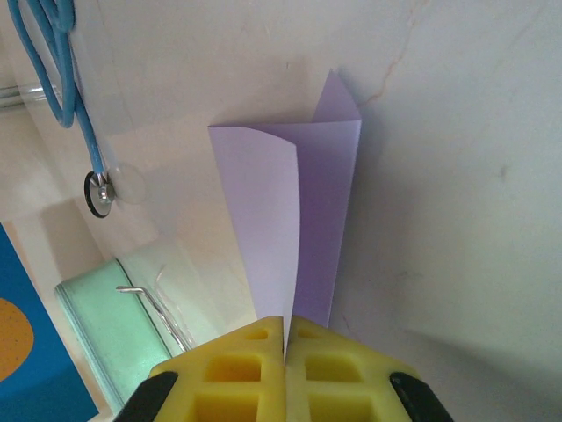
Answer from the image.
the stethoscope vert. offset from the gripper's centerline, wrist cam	87 millimetres up
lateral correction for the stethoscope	159 millimetres left
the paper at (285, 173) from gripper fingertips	44 millimetres
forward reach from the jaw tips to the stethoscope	201 millimetres
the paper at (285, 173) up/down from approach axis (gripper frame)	38 millimetres up
